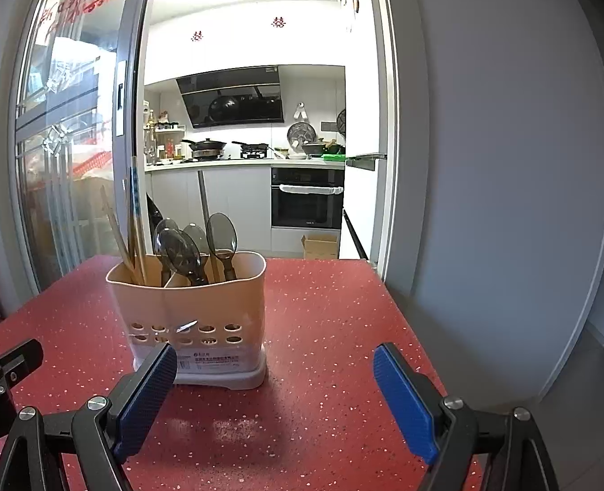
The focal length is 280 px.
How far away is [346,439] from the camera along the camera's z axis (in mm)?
210

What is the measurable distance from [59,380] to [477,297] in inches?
32.85

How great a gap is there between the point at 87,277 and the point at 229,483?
578 millimetres

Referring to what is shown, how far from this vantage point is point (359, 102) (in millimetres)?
913

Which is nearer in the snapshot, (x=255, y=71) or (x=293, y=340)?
(x=293, y=340)

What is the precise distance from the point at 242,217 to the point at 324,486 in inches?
81.00

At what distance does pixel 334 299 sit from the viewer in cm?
48.2

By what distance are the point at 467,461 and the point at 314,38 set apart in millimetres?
2407

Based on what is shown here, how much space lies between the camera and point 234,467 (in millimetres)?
173

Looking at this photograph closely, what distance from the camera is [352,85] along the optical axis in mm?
1088

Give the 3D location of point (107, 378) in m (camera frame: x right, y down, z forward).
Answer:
(-0.234, 0.158, 0.244)

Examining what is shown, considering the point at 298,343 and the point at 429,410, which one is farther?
the point at 298,343

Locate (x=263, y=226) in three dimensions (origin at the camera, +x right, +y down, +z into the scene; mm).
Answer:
(-297, -149, 2131)

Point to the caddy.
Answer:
(196,319)

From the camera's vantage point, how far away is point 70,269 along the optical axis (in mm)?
722

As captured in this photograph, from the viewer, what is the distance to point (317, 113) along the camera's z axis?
2334mm

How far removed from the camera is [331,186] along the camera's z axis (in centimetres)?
201.3

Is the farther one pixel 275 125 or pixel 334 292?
pixel 275 125
